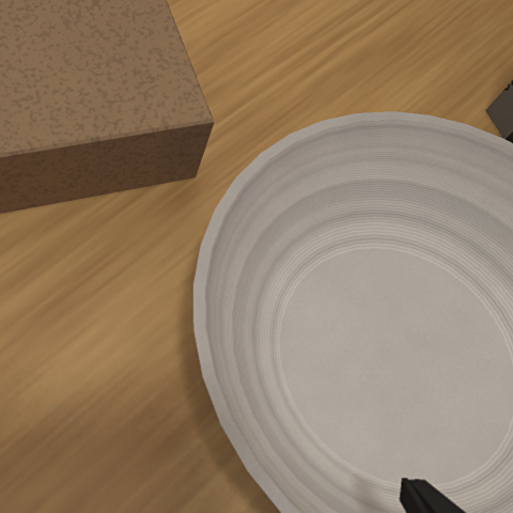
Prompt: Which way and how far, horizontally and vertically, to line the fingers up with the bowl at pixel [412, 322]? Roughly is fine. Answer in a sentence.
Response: Along its own axes, the gripper should go toward the bowl by 7 cm right and 1 cm up.

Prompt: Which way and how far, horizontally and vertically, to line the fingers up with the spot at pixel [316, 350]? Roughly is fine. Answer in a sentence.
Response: Along its own axes, the gripper should go toward the spot at pixel [316, 350] by 4 cm right and 1 cm up.

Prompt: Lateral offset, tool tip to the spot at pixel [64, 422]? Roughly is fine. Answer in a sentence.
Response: The left-right offset of the spot at pixel [64, 422] with respect to the end effector is 3 cm left.

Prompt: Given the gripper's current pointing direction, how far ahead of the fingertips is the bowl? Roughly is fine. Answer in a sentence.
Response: Ignoring sideways offset, the bowl is ahead of the fingertips along the tool axis by 6 cm.

